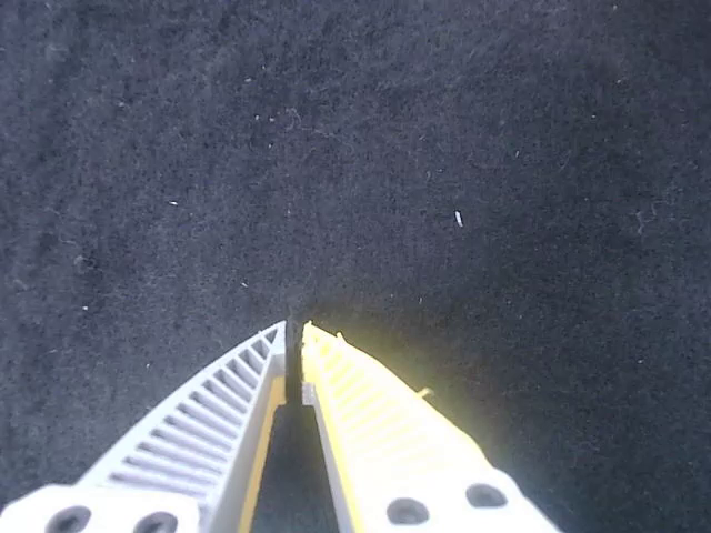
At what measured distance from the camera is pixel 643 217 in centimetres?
14.1

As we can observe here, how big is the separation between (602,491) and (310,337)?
89 mm

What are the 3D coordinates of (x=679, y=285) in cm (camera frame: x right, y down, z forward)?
(9.2, 0.7, 13.9)

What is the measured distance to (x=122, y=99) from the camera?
5.59 inches

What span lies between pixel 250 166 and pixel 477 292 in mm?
72

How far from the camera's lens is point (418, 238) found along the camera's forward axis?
0.457ft

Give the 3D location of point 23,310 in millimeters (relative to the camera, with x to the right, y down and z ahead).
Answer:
(-87, 14, 138)

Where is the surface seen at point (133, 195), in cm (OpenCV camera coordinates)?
(-5.8, -1.8, 14.0)

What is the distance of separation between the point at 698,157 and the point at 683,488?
0.298ft

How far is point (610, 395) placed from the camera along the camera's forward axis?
137mm

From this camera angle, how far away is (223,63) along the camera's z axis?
14.3 centimetres

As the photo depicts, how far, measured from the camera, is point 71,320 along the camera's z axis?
13.8 centimetres

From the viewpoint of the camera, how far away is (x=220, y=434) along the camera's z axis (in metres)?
0.087

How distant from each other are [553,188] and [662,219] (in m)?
0.031

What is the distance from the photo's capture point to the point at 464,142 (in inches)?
5.57

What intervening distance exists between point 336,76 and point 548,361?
0.098m

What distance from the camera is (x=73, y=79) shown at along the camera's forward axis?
0.467 feet

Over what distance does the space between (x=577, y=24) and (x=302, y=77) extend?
7.9 cm
